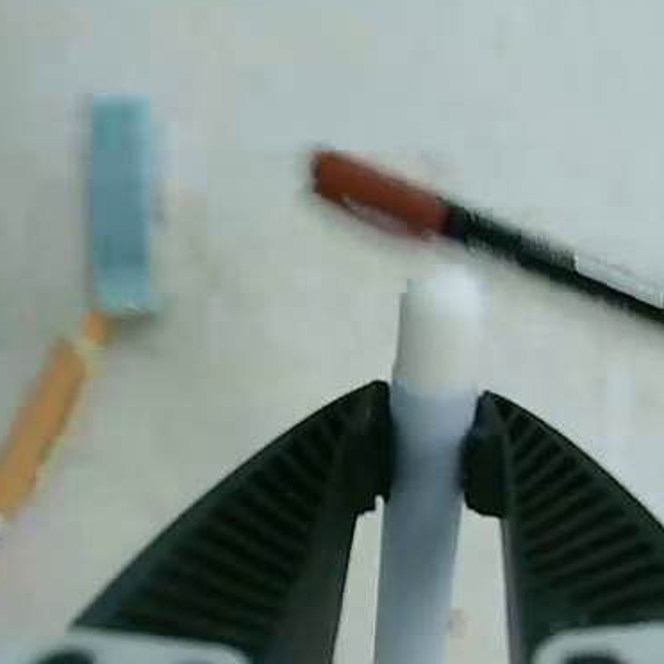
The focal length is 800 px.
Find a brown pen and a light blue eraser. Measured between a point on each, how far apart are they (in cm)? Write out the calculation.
Brown pen: at (347, 181), depth: about 23.4 cm
Light blue eraser: at (120, 118), depth: about 23.1 cm
Offset in the image plane: about 6.6 cm
Depth offset = 23.4 - 23.1 = 0.3 cm
Straight-line distance = sqrt(offset in the image plane^2 + depth offset^2) = sqrt(6.6^2 + 0.3^2) = 6.6 cm
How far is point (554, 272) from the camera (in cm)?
24.1
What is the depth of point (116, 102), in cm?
23.1
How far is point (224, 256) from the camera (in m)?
0.233
